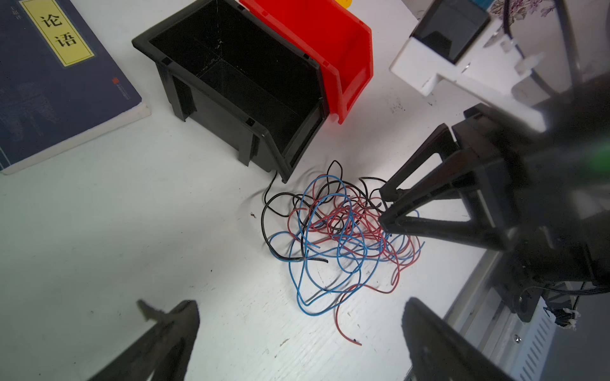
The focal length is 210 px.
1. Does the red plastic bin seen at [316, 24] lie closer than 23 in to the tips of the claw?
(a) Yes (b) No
a
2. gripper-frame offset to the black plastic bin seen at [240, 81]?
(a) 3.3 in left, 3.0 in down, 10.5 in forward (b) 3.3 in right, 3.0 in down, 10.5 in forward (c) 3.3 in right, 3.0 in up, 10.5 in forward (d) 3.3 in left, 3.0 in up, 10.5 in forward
d
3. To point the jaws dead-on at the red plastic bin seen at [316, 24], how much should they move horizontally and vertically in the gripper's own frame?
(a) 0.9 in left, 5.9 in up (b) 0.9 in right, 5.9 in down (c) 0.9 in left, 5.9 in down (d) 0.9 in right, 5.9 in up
d
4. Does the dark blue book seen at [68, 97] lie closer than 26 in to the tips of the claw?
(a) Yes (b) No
a
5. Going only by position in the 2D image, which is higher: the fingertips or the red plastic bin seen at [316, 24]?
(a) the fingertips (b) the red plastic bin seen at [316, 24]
b
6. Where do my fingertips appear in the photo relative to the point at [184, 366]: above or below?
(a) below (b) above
b
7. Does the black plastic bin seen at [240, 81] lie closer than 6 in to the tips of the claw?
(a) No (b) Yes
a
